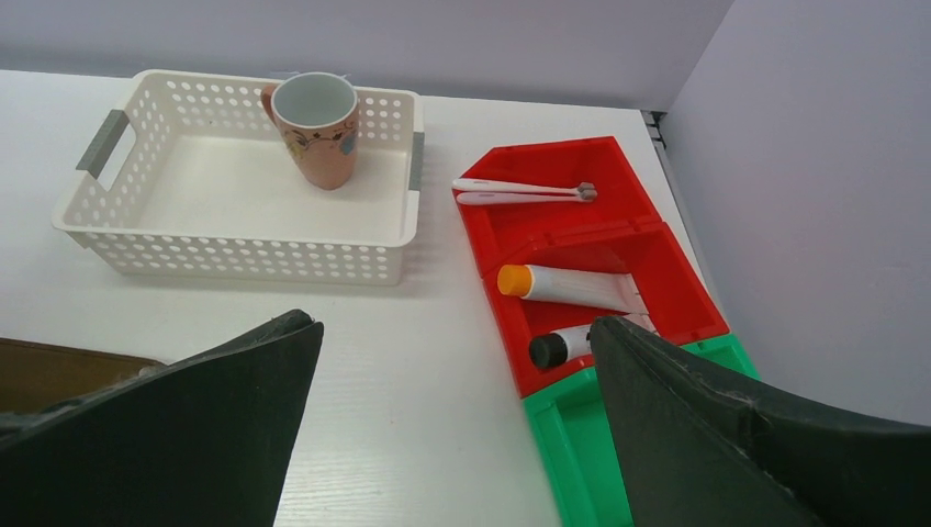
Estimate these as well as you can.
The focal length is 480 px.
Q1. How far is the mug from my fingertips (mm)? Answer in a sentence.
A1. The mug lies roughly 399 mm from the fingertips.

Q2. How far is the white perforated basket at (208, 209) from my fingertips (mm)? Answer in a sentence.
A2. The white perforated basket lies roughly 442 mm from the fingertips.

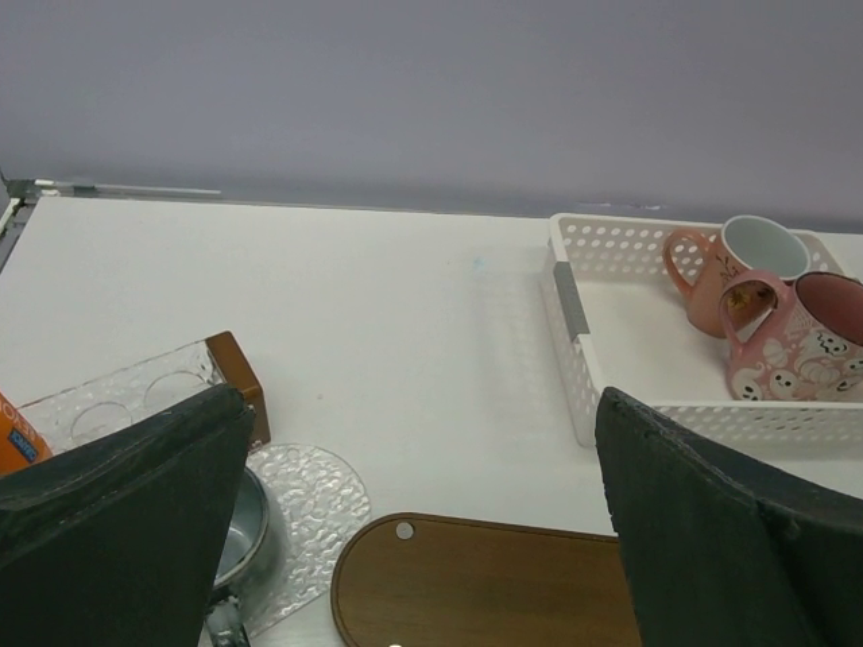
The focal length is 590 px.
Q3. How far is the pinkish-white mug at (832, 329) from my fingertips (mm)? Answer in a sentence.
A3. The pinkish-white mug at (832, 329) lies roughly 421 mm from the fingertips.

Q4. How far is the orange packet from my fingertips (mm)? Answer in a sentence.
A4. The orange packet lies roughly 294 mm from the fingertips.

